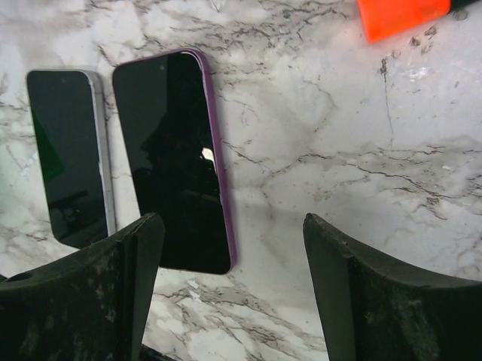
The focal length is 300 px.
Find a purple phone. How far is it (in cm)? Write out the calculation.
Position in the image: (164, 94)
Endpoints: (157, 56), (197, 271)
Size in the image = sqrt((197 - 157)^2 + (271 - 56)^2) = 219 px
Real size ≈ 14.5 cm
Depth = focal length * real size / size in the image = 300 * 14.5 / 219 = 19.9 cm
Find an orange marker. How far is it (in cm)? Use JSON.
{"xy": [385, 18], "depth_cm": 12.8}
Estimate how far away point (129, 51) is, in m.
0.196
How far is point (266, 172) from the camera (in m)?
0.181
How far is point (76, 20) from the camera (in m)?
0.205
